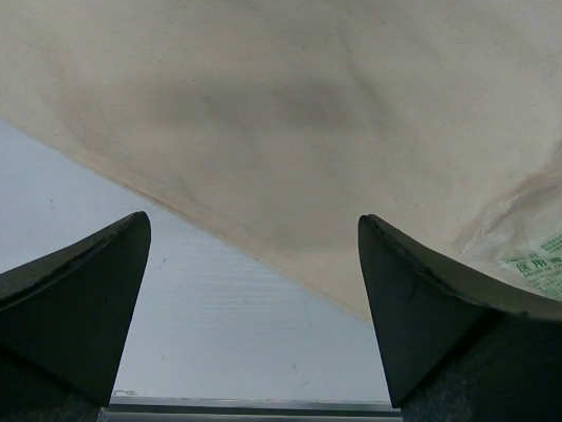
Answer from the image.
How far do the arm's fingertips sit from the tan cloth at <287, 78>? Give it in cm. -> around 9.3 centimetres
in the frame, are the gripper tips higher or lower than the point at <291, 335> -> higher
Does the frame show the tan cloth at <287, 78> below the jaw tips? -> no
